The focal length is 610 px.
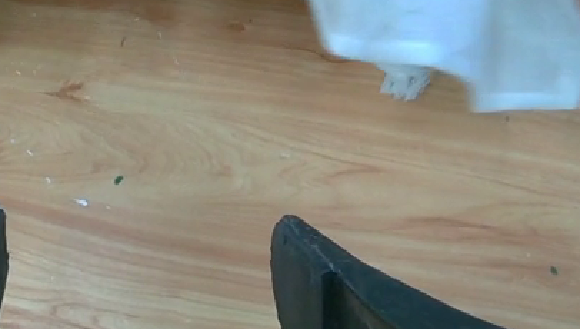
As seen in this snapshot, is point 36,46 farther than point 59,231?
Yes

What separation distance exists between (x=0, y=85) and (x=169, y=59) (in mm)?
110

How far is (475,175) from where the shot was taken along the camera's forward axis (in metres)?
0.357

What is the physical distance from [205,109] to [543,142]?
0.184m

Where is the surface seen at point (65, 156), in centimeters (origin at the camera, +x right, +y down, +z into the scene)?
(-13.5, -0.5, 35.1)

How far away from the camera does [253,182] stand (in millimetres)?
352

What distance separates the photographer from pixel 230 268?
13.37 inches

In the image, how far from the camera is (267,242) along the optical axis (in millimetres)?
344

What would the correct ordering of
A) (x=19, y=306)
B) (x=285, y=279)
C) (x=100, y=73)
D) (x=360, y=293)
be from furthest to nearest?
(x=100, y=73) → (x=19, y=306) → (x=285, y=279) → (x=360, y=293)

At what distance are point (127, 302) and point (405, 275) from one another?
150mm

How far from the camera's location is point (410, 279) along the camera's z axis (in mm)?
343

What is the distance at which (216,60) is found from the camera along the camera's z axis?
0.368 m

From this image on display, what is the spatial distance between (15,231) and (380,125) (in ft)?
0.723

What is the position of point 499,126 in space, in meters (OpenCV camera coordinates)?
(0.111, -0.021, 0.363)

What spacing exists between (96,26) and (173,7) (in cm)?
5.1

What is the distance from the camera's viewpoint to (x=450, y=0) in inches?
9.17

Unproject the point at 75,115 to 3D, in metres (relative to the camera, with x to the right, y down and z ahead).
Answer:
(-0.131, -0.030, 0.358)

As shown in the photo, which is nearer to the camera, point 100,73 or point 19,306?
point 19,306

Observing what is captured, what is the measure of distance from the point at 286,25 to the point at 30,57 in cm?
16.2

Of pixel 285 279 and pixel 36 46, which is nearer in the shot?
pixel 285 279

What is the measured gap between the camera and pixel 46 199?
1.131 ft

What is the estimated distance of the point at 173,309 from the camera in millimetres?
333

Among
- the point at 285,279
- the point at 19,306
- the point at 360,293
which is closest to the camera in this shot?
the point at 360,293
